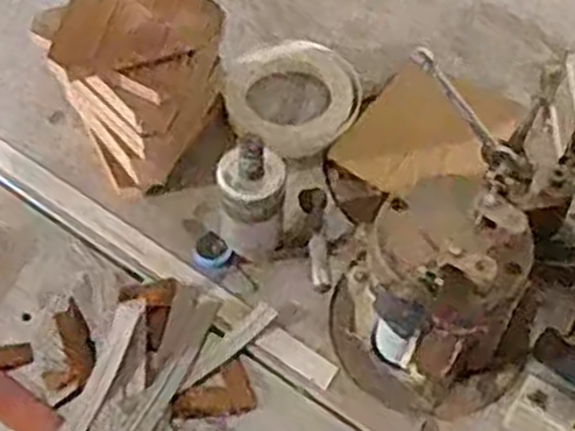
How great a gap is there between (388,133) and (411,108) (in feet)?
0.128

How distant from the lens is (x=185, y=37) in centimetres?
75.2

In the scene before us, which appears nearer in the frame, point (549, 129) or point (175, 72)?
point (175, 72)

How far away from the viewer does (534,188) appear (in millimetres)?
757

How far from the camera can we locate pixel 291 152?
844mm

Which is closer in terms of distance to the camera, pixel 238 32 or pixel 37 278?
pixel 37 278

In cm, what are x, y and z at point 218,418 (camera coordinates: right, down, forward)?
(-5.3, 15.7, 71.2)

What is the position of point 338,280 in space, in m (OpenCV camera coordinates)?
(0.044, 0.055, 0.781)

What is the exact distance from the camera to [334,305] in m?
0.762

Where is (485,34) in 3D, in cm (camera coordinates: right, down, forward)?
(21.9, -20.0, 96.8)

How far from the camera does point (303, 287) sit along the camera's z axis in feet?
2.507

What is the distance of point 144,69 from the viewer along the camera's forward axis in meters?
0.729

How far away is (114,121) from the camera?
77.6 centimetres

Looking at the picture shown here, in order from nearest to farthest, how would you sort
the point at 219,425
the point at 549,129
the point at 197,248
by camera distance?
the point at 219,425 < the point at 197,248 < the point at 549,129

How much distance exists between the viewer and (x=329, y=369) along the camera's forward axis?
29.02 inches

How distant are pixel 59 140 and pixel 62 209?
80 mm

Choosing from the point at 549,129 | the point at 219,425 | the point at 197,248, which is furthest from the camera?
the point at 549,129

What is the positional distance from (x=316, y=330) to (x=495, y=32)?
0.422 meters

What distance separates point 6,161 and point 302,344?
347mm

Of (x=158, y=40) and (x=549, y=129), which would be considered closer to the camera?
(x=158, y=40)

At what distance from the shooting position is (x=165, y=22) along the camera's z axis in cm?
74.1

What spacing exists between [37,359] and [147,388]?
3.70 inches

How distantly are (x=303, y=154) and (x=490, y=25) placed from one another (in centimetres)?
29.3
